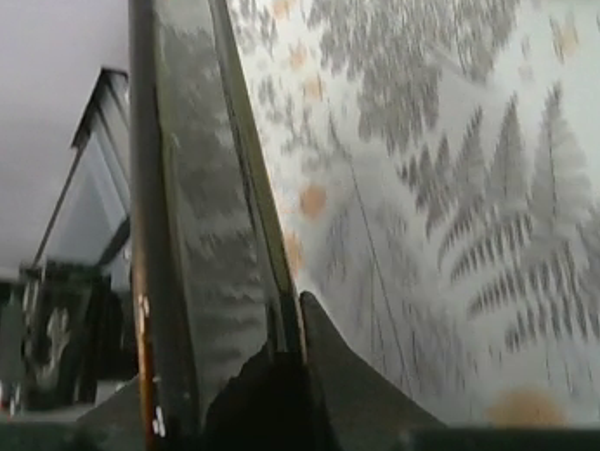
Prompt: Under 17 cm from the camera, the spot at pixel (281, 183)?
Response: Nope.

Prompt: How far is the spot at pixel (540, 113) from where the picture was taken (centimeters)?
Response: About 27.9 cm.

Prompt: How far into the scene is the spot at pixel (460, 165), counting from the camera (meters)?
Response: About 0.307 m.

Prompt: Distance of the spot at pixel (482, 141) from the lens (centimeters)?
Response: About 30.0 cm.

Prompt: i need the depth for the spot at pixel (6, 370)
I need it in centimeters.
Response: About 36.9 cm.

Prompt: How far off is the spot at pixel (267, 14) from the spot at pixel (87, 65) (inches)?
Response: About 10.4 in.

